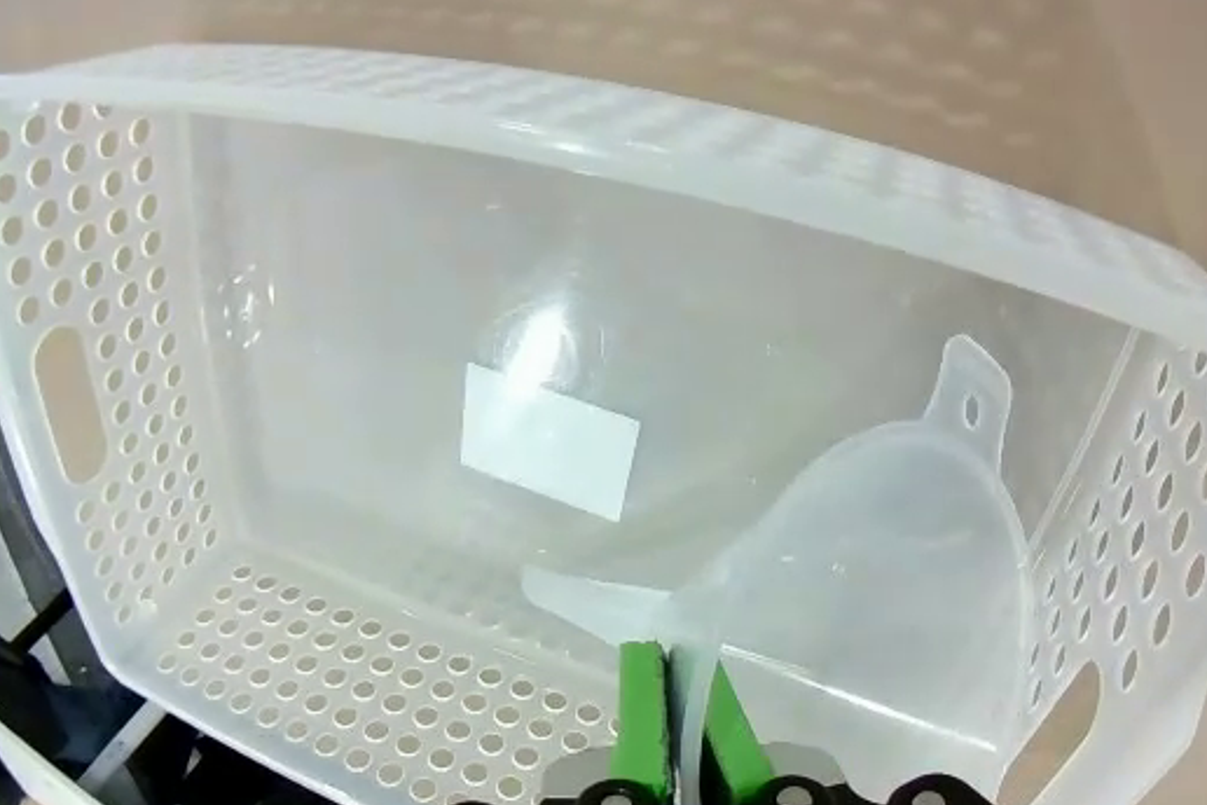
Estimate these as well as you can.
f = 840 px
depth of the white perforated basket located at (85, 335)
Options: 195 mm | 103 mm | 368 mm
195 mm
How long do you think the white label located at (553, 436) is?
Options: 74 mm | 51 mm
51 mm
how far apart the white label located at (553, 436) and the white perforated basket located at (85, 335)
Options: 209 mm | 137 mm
137 mm
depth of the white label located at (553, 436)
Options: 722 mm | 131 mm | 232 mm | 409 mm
232 mm
